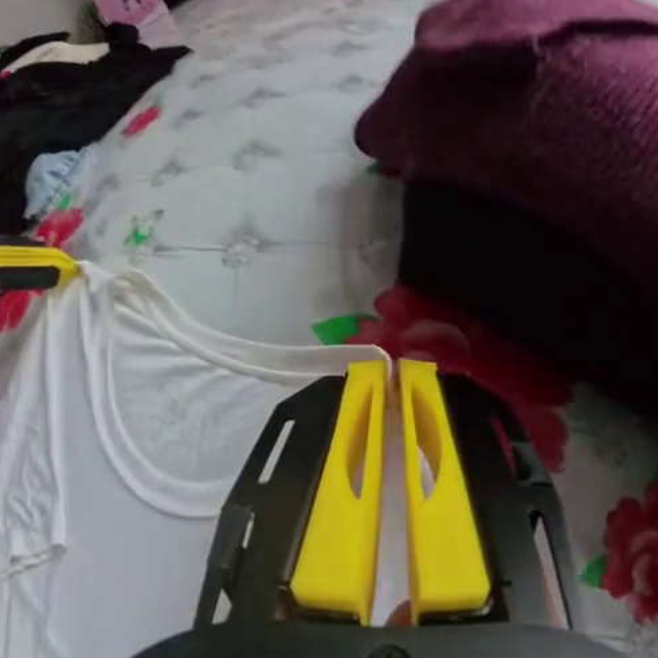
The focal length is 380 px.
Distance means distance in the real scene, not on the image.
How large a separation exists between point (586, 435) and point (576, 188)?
0.158 meters

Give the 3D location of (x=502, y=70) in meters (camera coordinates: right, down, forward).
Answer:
(0.085, -0.138, 0.160)

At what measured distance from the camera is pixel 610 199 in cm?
12.7

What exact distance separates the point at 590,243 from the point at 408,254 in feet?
0.442

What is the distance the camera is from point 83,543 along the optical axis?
0.883ft

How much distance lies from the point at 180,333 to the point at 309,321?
12.5 centimetres

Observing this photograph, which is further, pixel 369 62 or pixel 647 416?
pixel 369 62

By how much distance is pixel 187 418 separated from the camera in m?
0.291

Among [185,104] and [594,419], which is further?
[185,104]

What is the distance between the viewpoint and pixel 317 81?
48.2 cm

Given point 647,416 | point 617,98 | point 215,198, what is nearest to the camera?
point 617,98

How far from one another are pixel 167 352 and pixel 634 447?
0.378m

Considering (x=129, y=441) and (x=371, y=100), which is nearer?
(x=129, y=441)

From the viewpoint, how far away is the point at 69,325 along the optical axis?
38.6 centimetres

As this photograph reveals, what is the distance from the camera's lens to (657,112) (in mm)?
118

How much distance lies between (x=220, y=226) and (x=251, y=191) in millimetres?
52

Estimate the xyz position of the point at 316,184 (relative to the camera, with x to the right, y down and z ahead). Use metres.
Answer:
(-0.015, -0.146, 0.372)

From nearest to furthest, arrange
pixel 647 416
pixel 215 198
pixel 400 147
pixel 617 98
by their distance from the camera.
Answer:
pixel 617 98
pixel 647 416
pixel 400 147
pixel 215 198

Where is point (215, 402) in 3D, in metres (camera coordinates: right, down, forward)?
(-0.091, 0.056, 0.290)

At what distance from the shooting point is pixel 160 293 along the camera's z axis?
0.366m

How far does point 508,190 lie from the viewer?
0.551 feet

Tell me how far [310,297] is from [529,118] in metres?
0.207

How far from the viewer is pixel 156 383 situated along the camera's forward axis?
0.316 metres
